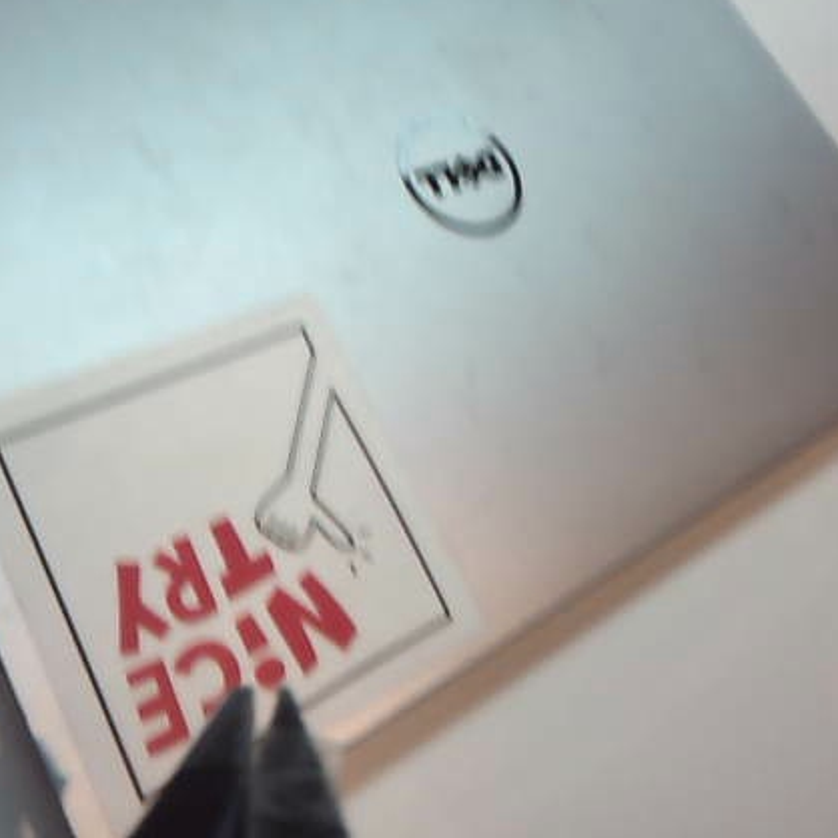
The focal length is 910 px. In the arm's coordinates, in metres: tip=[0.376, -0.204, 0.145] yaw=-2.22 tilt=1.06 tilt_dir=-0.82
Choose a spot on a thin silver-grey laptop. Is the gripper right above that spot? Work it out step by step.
Thin silver-grey laptop: pixel (331, 255)
Going straight down, the gripper lands at: (149, 799)
Offset right in the image ≈ 0.029 m
Offset up in the image ≈ 0.129 m
Image right, in the arm's axes = (cos(yaw), sin(yaw)) = (cos(-2.22), sin(-2.22)) = (-0.605, -0.797)
Image up, in the arm's axes = (-sin(yaw), cos(yaw)) = (0.797, -0.605)
Move = offset right × image right + offset up × image up = 0.029 × (-0.605, -0.797) + 0.129 × (0.797, -0.605) = (0.085, -0.101) m
New position = tip + move = (0.376, -0.204) + (0.085, -0.101) = (0.461, -0.305) m
Length of the move = √(0.085² + (-0.101)²) = 0.132 m
Lined up (within 0.02 m)? 0.132 ≥ 0.02, so no
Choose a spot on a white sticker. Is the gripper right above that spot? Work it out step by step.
White sticker: pixel (199, 518)
Going straight down, the gripper lands at: (149, 799)
Offset right in the image ≈ 0.002 m
Offset up in the image ≈ 0.055 m
Image right, in the arm's axes = (cos(yaw), sin(yaw)) = (cos(-2.22), sin(-2.22)) = (-0.605, -0.797)
Image up, in the arm's axes = (-sin(yaw), cos(yaw)) = (0.797, -0.605)
Move = offset right × image right + offset up × image up = 0.002 × (-0.605, -0.797) + 0.055 × (0.797, -0.605) = (0.043, -0.035) m
New position = tip + move = (0.376, -0.204) + (0.043, -0.035) = (0.419, -0.239) m
Length of the move = √(0.043² + (-0.035)²) = 0.055 m
Lined up (within 0.02 m)? 0.055 ≥ 0.02, so no
